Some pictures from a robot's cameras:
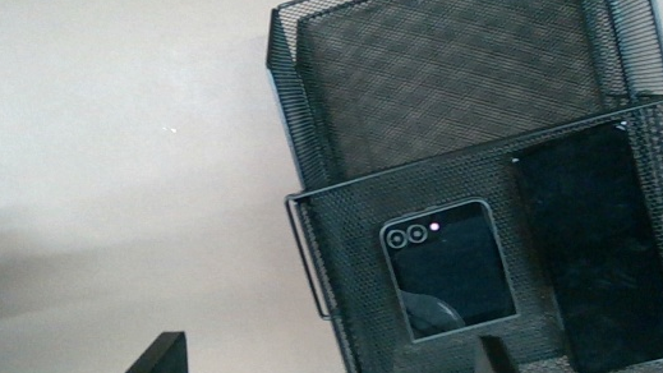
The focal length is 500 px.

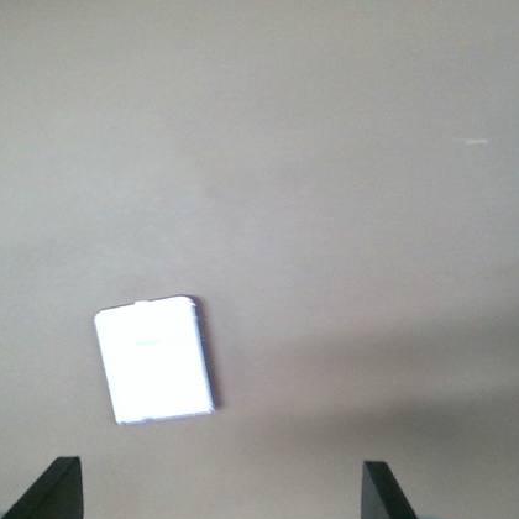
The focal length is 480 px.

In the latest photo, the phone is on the left.
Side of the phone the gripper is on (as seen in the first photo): left
